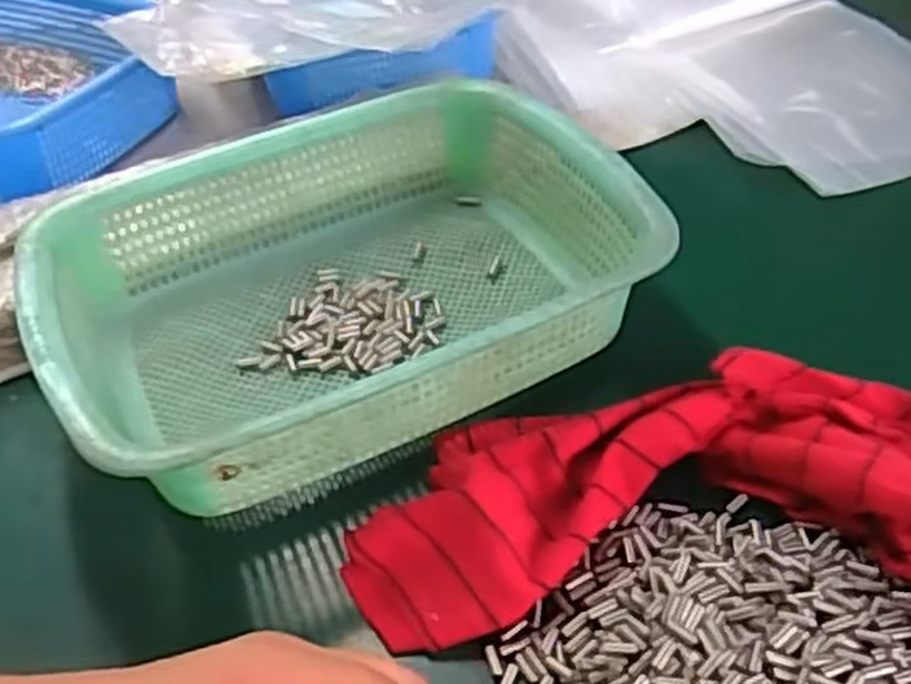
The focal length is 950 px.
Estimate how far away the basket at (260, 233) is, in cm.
50.7
